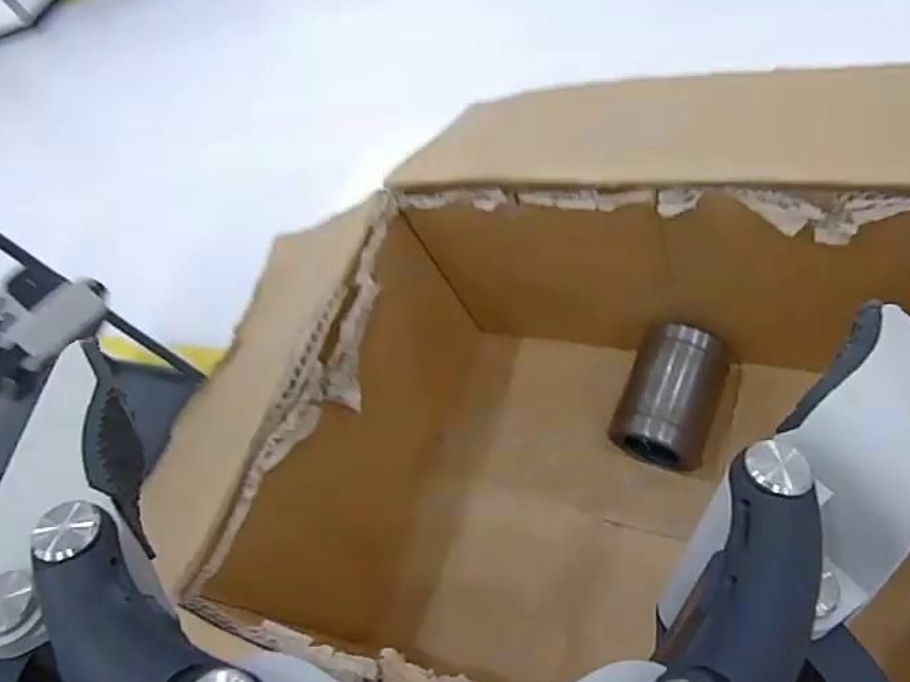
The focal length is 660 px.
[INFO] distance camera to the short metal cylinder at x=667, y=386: 35.9 cm.
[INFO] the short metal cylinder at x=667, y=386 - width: 5.2 cm.
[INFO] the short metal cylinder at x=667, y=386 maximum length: 8.4 cm.
